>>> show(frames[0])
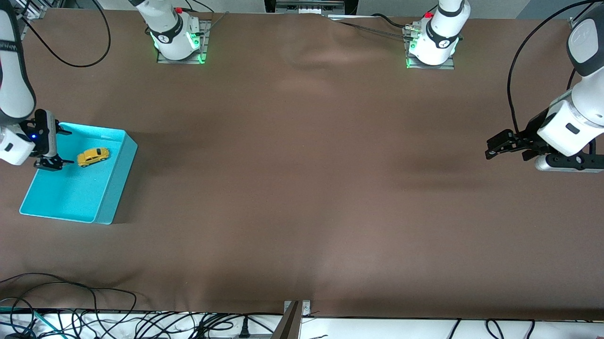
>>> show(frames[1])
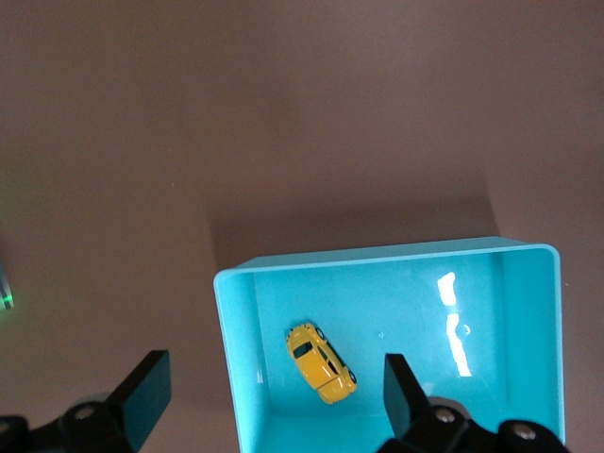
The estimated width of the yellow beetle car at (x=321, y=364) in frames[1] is 4.9 centimetres.
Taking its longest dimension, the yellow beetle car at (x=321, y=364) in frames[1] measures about 10.4 centimetres.
